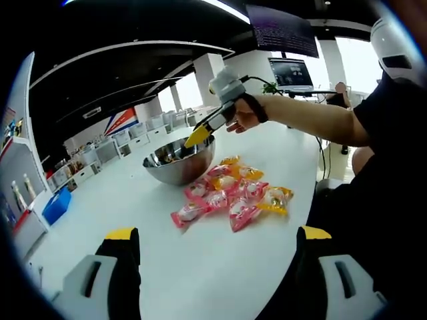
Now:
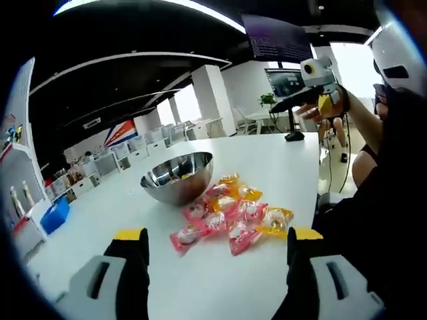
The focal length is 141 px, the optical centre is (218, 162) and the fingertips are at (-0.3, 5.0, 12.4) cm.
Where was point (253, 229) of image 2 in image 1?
[254, 205]
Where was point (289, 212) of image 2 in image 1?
[289, 191]
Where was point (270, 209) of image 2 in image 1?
[270, 187]
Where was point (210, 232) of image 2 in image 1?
[211, 209]
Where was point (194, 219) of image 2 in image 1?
[195, 197]
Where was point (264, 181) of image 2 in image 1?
[265, 162]
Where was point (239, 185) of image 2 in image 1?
[240, 165]
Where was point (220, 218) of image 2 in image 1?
[221, 195]
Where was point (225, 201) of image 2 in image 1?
[226, 179]
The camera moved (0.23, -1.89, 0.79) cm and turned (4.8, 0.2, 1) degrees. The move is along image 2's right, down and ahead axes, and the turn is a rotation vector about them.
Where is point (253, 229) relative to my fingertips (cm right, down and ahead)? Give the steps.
Match in image 1: (254, 205)
Lens distortion: too large to triangulate
Depth ~ 19.6 cm
Right of the camera ~ 5.5 cm
Down from the camera ~ 10.3 cm
From the fingertips = (right, down, depth) - fingertips = (5.5, 10.3, 19.6) - (-0.3, 5.0, 12.4) = (5.8, 5.3, 7.2) cm
Is that point where the fingertips would close? no
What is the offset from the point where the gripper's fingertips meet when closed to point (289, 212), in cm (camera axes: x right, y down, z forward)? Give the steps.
Match in image 1: (289, 191)
Lens distortion: too large to triangulate
Depth ~ 21.2 cm
Right of the camera ~ 12.5 cm
Down from the camera ~ 8.7 cm
From the fingertips = (right, down, depth) - fingertips = (12.5, 8.7, 21.2) - (-0.3, 5.0, 12.4) = (12.8, 3.7, 8.8) cm
Is that point where the fingertips would close? no
